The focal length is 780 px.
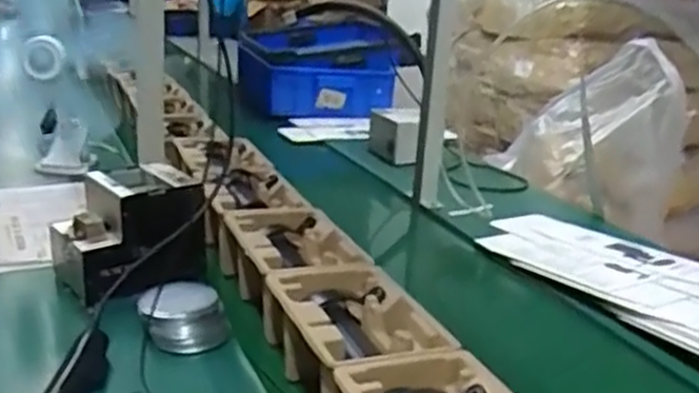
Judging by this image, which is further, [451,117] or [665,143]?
[451,117]

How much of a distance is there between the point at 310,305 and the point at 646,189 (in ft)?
3.348

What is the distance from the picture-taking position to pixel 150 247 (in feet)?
3.402

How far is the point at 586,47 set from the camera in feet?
7.405

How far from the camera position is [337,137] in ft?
6.696

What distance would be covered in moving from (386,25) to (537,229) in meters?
1.101

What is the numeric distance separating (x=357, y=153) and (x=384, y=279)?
105.1 centimetres

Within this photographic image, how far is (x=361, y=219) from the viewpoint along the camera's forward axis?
211.0cm

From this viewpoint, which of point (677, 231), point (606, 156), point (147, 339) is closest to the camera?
point (147, 339)

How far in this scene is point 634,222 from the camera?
1.622m

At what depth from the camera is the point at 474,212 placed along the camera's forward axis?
4.917 feet

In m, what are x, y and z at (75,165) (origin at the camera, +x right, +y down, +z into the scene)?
(-0.570, -0.063, 1.630)

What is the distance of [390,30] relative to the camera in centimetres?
229.0

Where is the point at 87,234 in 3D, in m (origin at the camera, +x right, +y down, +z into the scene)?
(-0.353, 0.051, 1.056)

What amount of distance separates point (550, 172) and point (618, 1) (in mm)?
834

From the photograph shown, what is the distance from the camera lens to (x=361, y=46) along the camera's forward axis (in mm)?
2276

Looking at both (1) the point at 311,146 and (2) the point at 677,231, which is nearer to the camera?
(1) the point at 311,146

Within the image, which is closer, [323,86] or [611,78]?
[611,78]

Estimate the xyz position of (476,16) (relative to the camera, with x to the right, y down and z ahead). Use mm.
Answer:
(434, -615, 2705)

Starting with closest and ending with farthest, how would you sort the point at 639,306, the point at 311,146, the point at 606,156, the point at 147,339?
the point at 147,339, the point at 639,306, the point at 606,156, the point at 311,146

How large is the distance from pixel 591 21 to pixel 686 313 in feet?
4.615

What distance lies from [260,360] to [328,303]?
17.9 centimetres

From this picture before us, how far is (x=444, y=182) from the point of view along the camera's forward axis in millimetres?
1578
